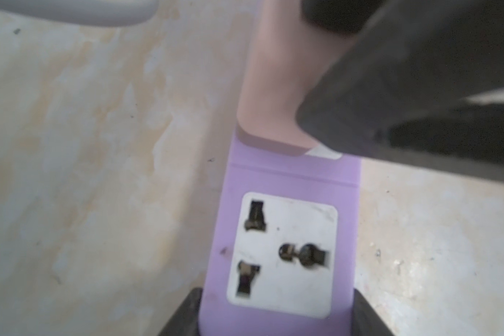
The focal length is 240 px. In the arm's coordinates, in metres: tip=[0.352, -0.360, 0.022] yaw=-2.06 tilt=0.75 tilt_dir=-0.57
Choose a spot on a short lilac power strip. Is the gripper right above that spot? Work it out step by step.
Short lilac power strip: at (248, 330)
Where the gripper would land: (263, 286)
Offset right in the image ≈ -0.007 m
Offset up in the image ≈ -0.005 m
Image right, in the arm's axes = (cos(yaw), sin(yaw)) = (cos(-2.06), sin(-2.06)) = (-0.470, -0.883)
Image up, in the arm's axes = (-sin(yaw), cos(yaw)) = (0.883, -0.470)
Move = offset right × image right + offset up × image up = -0.007 × (-0.470, -0.883) + (-0.005) × (0.883, -0.470) = (-0.001, 0.009) m
New position = tip + move = (0.352, -0.360) + (-0.001, 0.009) = (0.351, -0.351) m
Distance to move = √((-0.001)² + 0.009²) = 0.009 m
Lined up (within 0.02 m)? 0.009 < 0.02, so yes
